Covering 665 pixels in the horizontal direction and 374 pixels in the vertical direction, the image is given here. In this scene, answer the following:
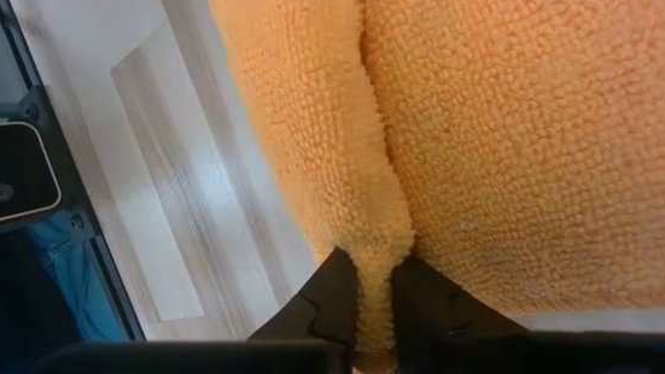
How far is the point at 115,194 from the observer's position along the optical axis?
0.178 metres

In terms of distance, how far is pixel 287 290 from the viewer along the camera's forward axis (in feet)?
0.455

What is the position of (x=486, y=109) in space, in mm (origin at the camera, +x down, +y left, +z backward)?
(-18, -35, -90)

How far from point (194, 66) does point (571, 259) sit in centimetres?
12.6

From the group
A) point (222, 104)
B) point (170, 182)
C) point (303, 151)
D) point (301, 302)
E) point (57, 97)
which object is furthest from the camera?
point (57, 97)

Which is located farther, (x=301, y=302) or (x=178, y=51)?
(x=178, y=51)

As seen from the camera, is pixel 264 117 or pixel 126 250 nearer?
pixel 264 117

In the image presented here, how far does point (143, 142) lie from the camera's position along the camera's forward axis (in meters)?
0.159

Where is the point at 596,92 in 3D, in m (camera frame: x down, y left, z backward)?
(-0.019, -0.054, -0.081)

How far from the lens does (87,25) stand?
159 millimetres

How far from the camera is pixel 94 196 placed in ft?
0.613

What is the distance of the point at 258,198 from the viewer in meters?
0.136

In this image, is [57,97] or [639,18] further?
[57,97]

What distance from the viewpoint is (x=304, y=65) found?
0.092 metres

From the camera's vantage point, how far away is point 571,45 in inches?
3.19

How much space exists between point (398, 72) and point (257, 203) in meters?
0.067

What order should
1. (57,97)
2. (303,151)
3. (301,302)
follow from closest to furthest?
(301,302), (303,151), (57,97)

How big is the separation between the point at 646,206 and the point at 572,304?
28mm

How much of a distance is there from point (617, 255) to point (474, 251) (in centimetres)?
2.9

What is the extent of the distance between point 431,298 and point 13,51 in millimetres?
227

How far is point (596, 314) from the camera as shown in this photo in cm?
9.3

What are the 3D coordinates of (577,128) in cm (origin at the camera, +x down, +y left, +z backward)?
(-1.2, -5.2, -8.3)

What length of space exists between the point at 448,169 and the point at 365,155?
0.068 feet
